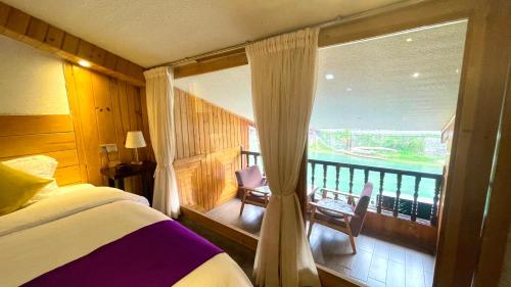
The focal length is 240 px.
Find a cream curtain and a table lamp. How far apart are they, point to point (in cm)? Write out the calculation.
Cream curtain: pixel (163, 138), depth: about 316.9 cm
Table lamp: pixel (135, 143), depth: about 313.9 cm
Gap across the image: about 35.1 cm
Depth gap = 316.9 - 313.9 = 3.0 cm
Straight-line distance = sqrt(gap across the image^2 + depth gap^2) = sqrt(35.1^2 + 3.0^2) = 35.2 cm
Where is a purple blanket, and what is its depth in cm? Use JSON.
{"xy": [136, 259], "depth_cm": 155.6}
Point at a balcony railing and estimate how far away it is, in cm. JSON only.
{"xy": [378, 181], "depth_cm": 315.6}
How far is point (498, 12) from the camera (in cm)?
145.4
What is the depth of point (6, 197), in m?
2.092
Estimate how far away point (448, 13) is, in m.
1.558
